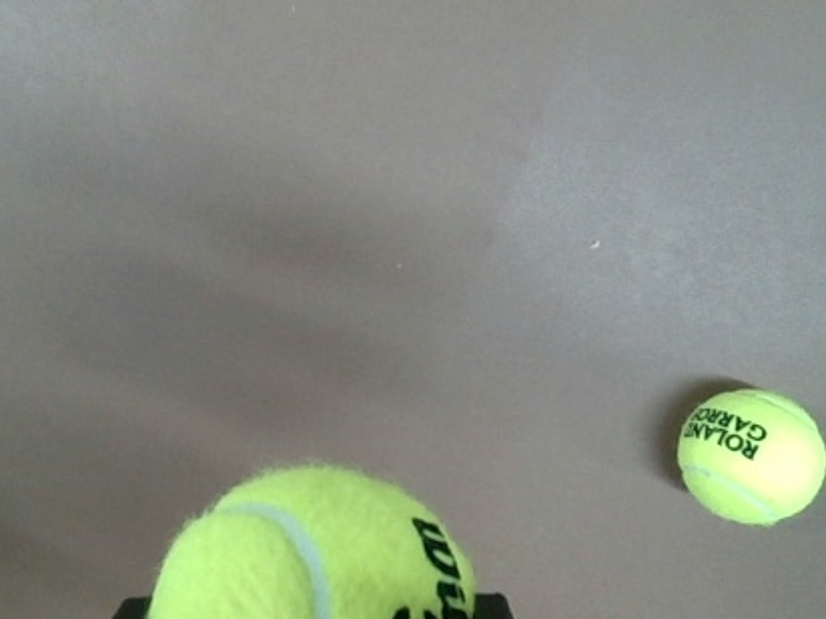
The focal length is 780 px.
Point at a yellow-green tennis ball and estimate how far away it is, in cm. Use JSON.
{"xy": [750, 447], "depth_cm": 36.7}
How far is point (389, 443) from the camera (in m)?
0.46
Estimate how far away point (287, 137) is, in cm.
43.7
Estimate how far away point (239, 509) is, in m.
0.14
